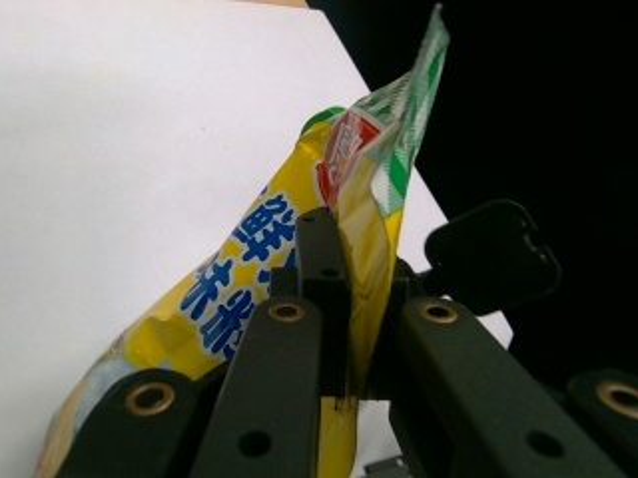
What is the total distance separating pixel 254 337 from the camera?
0.068 meters

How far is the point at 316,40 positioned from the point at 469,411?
1.759 feet

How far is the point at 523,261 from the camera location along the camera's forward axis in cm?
30.1

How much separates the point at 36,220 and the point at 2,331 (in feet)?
0.203

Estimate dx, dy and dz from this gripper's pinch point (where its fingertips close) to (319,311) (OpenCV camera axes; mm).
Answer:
(-2, 11, -37)

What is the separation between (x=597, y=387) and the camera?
6.3 cm

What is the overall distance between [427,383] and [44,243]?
0.227m

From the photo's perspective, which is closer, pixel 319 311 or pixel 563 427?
pixel 563 427

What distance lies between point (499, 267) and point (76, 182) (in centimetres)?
28.0

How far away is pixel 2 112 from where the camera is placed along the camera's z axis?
0.762ft

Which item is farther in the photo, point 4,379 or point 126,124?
point 126,124

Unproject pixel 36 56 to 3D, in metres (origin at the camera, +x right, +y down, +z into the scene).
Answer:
(-0.178, -0.115, 0.260)

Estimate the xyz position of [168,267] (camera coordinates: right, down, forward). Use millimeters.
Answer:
(-96, 19, 271)

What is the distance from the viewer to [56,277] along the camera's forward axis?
0.724 feet

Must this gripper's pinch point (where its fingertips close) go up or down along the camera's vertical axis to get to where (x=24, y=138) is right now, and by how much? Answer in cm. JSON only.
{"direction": "up", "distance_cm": 6.0}

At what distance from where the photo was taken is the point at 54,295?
21.7 centimetres

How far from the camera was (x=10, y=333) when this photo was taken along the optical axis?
0.197 metres

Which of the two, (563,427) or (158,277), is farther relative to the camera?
(158,277)

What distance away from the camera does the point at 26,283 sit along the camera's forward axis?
8.24 inches

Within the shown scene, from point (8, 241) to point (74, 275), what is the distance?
36 millimetres

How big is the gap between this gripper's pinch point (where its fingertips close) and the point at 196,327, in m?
0.046

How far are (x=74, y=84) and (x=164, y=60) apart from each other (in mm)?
86

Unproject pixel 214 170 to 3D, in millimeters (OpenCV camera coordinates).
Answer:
(-81, -53, 330)

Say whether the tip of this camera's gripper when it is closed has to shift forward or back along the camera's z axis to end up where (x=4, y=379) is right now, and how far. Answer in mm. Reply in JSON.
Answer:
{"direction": "forward", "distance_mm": 77}

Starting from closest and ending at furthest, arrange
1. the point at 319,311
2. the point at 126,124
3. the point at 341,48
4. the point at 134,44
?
the point at 319,311 < the point at 126,124 < the point at 134,44 < the point at 341,48

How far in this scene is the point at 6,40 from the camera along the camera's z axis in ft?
0.820

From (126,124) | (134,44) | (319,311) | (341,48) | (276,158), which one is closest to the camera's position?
(319,311)
